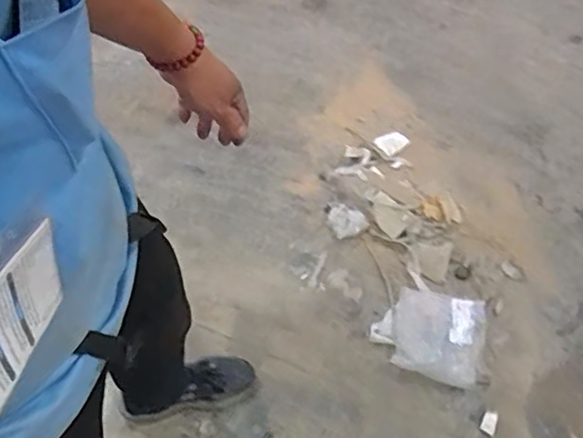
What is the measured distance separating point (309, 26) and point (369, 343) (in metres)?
1.151

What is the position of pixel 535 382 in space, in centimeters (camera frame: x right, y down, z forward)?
(52.1, 35.0, 127.7)

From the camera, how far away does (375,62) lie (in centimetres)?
193.6

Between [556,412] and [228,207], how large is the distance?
88.7cm

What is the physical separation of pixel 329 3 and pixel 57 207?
1851mm

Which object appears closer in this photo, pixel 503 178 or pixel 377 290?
pixel 377 290

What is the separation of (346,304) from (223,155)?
556mm

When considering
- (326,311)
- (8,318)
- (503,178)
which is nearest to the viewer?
(8,318)

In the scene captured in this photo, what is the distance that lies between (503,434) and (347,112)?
979mm

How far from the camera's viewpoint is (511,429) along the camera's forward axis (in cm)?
121.7

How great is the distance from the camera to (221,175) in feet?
5.287

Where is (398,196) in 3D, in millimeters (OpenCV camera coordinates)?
(271, -57, 1514)

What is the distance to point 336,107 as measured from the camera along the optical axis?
1796mm

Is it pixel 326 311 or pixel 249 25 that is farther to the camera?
pixel 249 25

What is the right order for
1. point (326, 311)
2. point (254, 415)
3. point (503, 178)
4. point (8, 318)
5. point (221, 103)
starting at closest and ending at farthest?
point (8, 318), point (221, 103), point (254, 415), point (326, 311), point (503, 178)

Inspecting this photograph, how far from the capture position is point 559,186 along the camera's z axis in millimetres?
1578

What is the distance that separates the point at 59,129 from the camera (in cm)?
29.1

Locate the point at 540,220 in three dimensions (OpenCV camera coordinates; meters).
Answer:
(0.632, 0.003, 1.520)

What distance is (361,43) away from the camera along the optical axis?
6.487 ft

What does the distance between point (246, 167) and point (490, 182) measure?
65.4 centimetres

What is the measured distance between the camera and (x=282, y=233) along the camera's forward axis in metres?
1.513

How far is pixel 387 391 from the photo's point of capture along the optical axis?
125.4cm

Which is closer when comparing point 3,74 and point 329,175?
point 3,74
